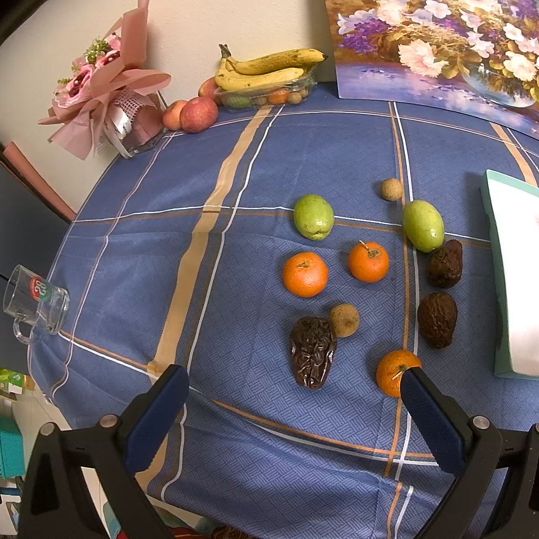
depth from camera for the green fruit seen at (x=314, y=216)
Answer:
The camera depth at the green fruit seen at (x=314, y=216) is 0.226 metres.
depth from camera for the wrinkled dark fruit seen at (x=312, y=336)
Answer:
The camera depth at the wrinkled dark fruit seen at (x=312, y=336) is 0.191 metres.
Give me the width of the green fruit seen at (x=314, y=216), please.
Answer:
The green fruit seen at (x=314, y=216) measures 0.038 metres across.
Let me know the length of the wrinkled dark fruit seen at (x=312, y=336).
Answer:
The real-world length of the wrinkled dark fruit seen at (x=312, y=336) comes to approximately 0.056 metres.
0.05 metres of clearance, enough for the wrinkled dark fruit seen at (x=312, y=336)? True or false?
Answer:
True
